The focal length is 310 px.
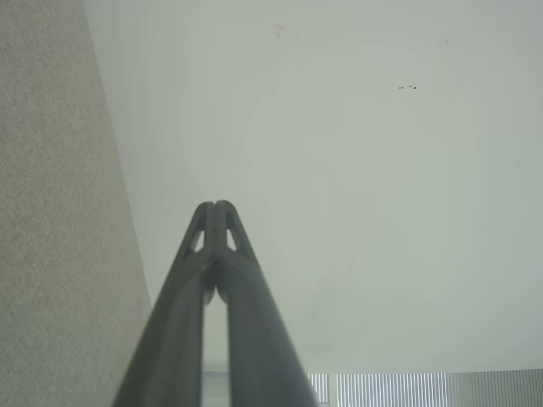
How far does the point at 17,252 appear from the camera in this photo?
17.5cm

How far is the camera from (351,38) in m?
0.539

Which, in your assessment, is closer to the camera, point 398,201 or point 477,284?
point 398,201

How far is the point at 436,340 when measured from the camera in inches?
38.10

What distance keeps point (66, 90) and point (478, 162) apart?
30.04 inches

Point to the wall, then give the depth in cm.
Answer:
(391, 193), 73.4 cm

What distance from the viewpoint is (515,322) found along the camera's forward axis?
0.956 metres

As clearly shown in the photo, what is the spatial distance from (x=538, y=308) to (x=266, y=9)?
106.3 cm

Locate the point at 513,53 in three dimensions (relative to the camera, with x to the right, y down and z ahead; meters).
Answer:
(0.419, -0.262, 0.563)

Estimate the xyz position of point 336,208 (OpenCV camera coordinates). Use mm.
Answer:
(149, 10, 751)

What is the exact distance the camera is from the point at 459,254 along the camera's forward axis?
2.684 feet

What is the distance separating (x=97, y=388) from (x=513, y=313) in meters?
1.066

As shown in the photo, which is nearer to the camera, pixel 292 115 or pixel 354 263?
pixel 292 115

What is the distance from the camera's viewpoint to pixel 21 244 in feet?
0.584

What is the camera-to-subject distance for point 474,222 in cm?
76.8

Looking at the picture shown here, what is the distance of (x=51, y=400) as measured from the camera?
219 mm

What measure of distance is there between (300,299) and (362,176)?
408mm
